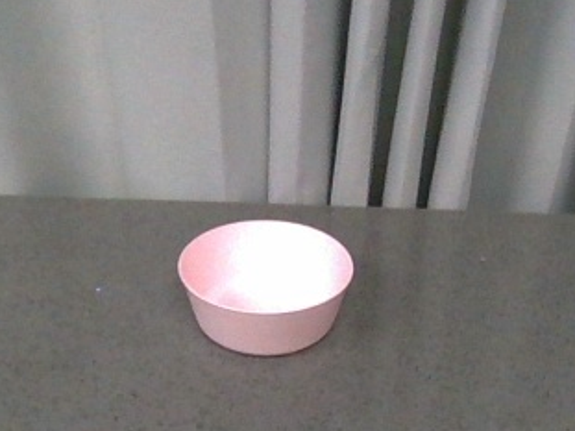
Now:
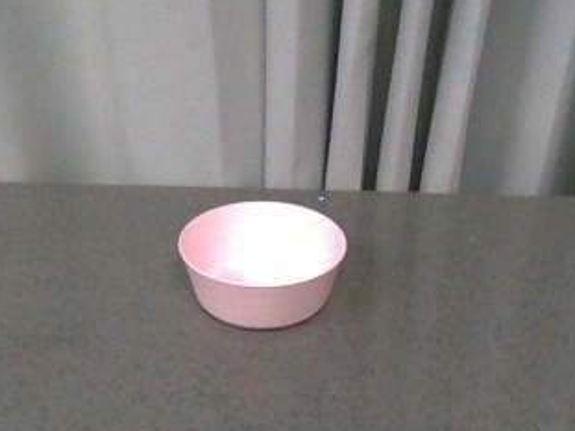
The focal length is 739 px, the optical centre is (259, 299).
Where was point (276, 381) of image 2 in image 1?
[279, 413]
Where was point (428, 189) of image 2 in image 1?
[436, 205]
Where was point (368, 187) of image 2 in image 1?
[375, 203]
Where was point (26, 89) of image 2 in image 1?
[23, 100]
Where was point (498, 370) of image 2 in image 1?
[511, 402]
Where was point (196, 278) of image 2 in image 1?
[197, 302]
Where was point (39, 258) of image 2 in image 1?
[34, 276]
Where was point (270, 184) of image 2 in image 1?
[274, 198]
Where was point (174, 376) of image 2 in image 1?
[173, 406]
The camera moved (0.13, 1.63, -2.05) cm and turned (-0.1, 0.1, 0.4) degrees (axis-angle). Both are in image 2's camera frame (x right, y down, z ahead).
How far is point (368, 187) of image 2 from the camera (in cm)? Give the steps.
In image 1: (375, 203)
Lens distortion: small
Corrected for the turn = (375, 203) rotated by (0.1, -0.1, -0.4) degrees = (373, 201)
Disparity in y = 201 − 187 = 14 px
Pixels from centre = 201 − 299 = -98 px
Depth = (focal length × move down − pixels from centre × move ahead) / disparity = (739 × 1.63 − (-98) × (-2.05)) / 14 = (1204.57 − 200.9) / 14 = 1003.67 / 14 = 71.7 cm
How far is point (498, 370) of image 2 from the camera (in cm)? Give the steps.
In image 1: (511, 402)
Lens distortion: small
Corrected for the turn = (511, 402) rotated by (0.1, -0.1, -0.4) degrees = (510, 399)
Disparity in y = 399 − 370 = 29 px
Pixels from centre = 399 − 299 = 100 px
Depth = (focal length × move down − pixels from centre × move ahead) / disparity = (739 × 1.63 − 100 × (-2.05)) / 29 = (1204.57 − (-205)) / 29 = 1409.57 / 29 = 48.6 cm
